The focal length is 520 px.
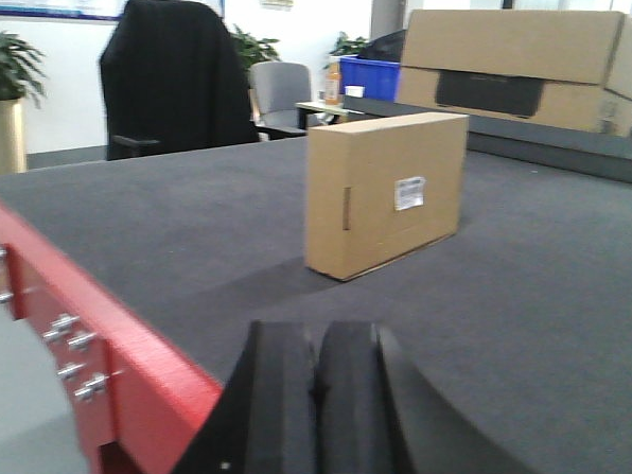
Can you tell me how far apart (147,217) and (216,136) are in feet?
4.20

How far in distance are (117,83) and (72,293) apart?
1389mm

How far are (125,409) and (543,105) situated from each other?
3.360 feet

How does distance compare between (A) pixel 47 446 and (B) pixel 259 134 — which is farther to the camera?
(B) pixel 259 134

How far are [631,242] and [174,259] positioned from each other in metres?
0.58

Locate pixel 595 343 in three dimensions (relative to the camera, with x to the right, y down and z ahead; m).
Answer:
(0.239, 0.091, 0.454)

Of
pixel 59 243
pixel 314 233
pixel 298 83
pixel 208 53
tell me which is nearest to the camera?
pixel 314 233

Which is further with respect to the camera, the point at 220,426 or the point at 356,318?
the point at 356,318

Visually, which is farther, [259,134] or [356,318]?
[259,134]

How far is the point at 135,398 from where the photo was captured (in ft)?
1.34

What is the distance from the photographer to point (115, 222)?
0.66m

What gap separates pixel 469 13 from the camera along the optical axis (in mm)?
1147

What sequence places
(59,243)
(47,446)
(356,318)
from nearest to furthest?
1. (356,318)
2. (59,243)
3. (47,446)

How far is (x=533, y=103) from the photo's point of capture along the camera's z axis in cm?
112.3

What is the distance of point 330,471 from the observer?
0.257 ft

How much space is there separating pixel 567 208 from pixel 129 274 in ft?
2.15

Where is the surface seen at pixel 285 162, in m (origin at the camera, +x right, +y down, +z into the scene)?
(-0.058, -0.144, 1.011)

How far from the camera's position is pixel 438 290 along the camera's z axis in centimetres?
52.7

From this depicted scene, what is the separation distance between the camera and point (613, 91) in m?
1.09

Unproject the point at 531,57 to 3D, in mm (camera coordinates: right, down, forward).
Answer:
(459, -382, 1104)

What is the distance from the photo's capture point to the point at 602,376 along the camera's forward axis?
409 mm

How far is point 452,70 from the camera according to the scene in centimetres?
121.6

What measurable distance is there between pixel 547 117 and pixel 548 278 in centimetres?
66.4
